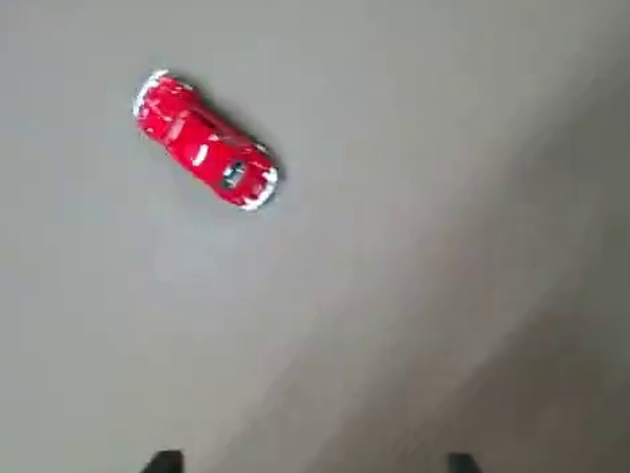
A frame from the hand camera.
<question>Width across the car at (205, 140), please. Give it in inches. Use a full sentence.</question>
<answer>For the car at (205, 140), the width is 1.9 inches.</answer>
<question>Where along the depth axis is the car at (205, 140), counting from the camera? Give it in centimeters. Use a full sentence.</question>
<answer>In this image, the depth of the car at (205, 140) is roughly 36.6 centimeters.</answer>
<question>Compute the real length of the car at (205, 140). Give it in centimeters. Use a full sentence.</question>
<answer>Tip to tip, the car at (205, 140) measures about 11.9 centimeters.</answer>
